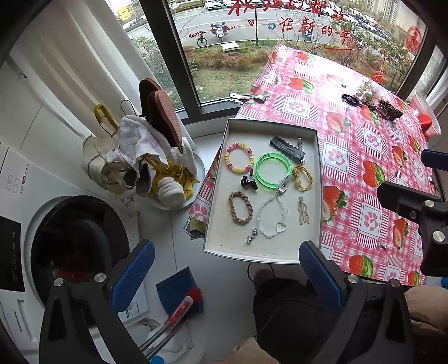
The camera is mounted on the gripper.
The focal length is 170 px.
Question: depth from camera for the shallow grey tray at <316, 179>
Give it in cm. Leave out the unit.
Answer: 33.9

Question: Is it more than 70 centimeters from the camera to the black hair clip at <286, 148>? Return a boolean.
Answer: false

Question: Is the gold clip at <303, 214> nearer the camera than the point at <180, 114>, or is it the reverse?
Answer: gold clip at <303, 214>

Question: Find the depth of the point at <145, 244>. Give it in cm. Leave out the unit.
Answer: 9.8

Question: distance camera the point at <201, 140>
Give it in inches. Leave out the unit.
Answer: 43.3

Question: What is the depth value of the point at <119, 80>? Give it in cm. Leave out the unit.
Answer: 47.0

